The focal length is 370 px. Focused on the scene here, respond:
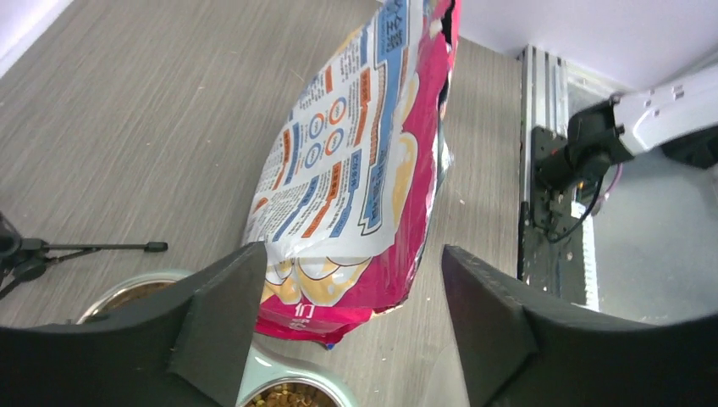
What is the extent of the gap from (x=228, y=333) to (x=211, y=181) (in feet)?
1.243

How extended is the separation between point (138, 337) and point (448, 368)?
44.1 centimetres

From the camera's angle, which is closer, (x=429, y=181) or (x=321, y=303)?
(x=429, y=181)

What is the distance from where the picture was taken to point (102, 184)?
0.417 metres

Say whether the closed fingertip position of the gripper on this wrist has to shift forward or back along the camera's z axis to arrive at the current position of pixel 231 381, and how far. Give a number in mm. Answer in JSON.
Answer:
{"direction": "back", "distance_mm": 37}

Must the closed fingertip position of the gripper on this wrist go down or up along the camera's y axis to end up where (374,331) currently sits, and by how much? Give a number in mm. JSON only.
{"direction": "down", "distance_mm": 133}

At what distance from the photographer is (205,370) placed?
0.307ft

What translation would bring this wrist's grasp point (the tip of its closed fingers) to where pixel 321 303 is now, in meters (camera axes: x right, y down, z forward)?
(-0.019, 0.041, 0.071)

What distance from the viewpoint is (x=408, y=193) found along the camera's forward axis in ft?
0.593

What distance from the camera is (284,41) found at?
1.885 feet

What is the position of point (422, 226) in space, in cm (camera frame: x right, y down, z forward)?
(2.8, 1.0, 16.5)

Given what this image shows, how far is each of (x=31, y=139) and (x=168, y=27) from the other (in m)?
0.234

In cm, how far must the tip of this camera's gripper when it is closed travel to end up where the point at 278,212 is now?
16.0

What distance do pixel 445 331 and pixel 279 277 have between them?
29.0 cm

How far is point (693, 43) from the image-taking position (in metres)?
0.666

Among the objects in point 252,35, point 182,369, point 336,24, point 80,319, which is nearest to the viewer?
point 182,369

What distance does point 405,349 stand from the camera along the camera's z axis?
0.438 metres

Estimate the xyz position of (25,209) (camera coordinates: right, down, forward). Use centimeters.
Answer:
(-35.5, 0.5, 38.6)

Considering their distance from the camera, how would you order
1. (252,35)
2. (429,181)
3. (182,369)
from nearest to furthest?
(182,369), (429,181), (252,35)

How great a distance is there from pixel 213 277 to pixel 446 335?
411 millimetres

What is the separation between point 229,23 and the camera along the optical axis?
559 millimetres

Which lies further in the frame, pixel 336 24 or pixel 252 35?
pixel 336 24

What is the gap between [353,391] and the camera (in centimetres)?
40.3

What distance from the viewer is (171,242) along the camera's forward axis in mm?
413

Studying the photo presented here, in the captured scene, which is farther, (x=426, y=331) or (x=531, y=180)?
(x=531, y=180)

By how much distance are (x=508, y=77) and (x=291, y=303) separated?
0.638 m

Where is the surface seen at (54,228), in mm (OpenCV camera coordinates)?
(-325, 26, 387)
